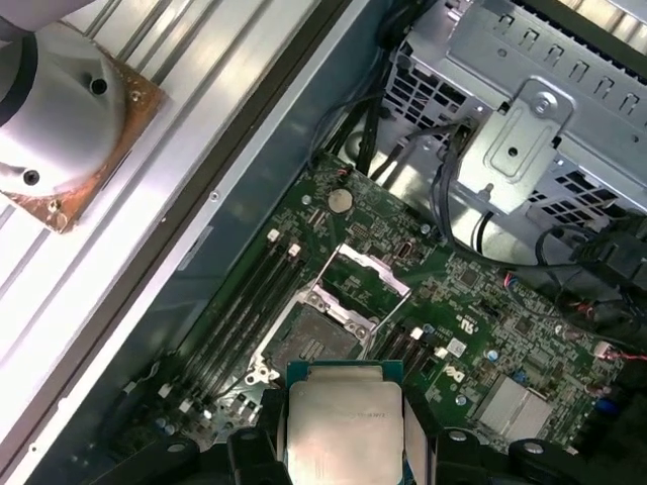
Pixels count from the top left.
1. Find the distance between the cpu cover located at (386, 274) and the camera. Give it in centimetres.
32.6 centimetres
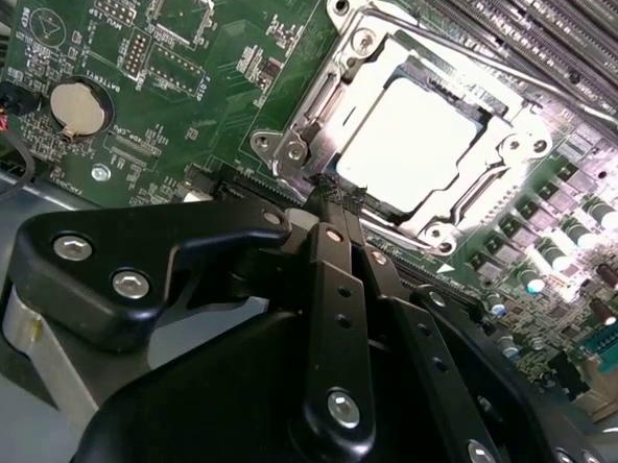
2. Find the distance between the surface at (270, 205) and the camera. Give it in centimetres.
11.9 centimetres
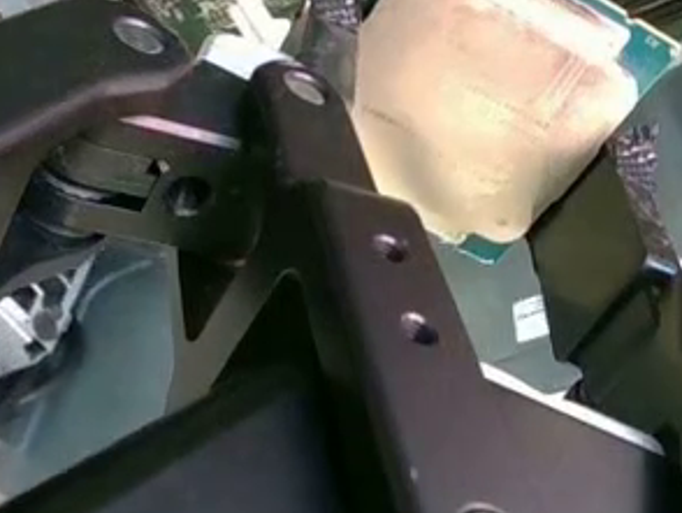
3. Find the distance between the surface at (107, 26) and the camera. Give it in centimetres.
10.2 centimetres
